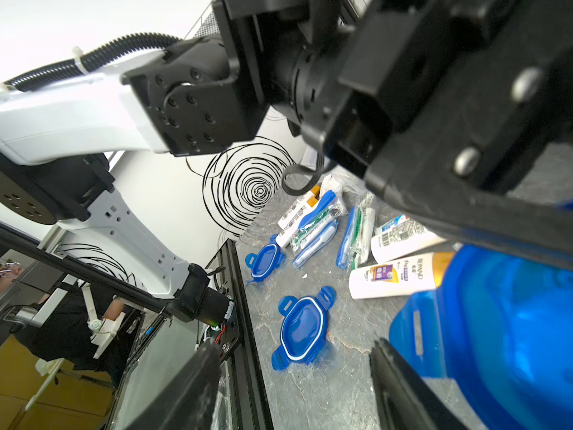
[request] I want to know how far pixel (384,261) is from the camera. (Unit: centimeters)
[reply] 29.0 cm
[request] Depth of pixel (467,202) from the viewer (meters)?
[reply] 0.062 m
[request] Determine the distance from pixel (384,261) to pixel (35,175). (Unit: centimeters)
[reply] 38.8 cm
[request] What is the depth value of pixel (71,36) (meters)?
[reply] 0.560 m
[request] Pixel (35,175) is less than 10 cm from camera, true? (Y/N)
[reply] N
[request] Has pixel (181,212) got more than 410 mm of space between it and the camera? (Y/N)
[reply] Y
